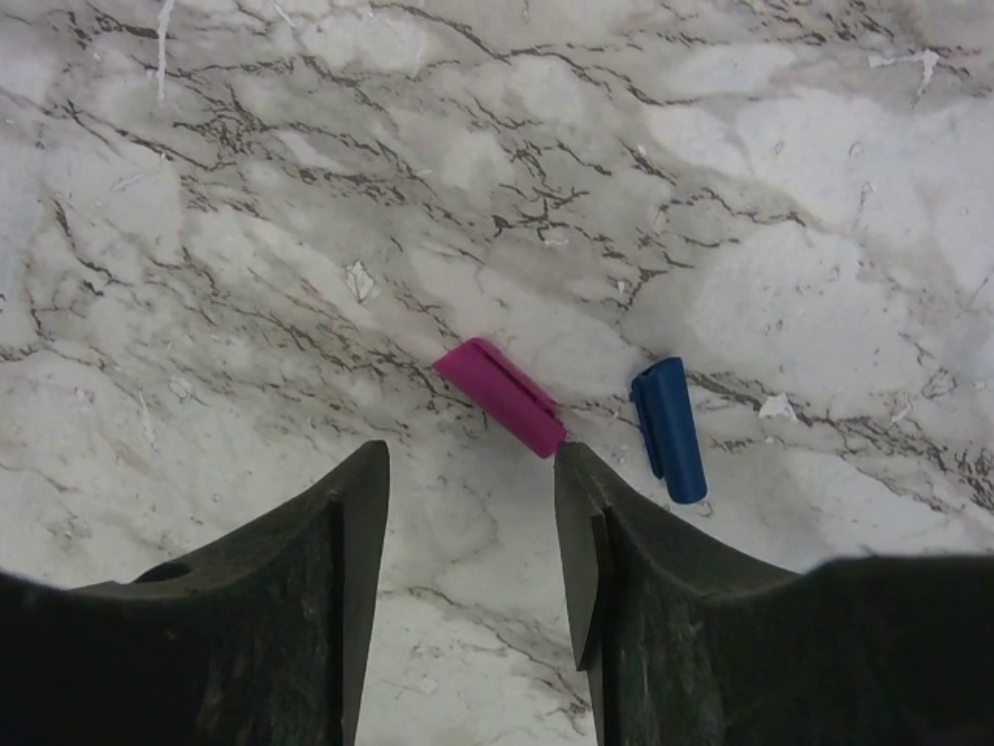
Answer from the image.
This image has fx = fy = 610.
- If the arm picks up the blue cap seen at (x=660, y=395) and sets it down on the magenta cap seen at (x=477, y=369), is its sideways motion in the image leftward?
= yes
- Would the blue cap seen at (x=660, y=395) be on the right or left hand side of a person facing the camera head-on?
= left
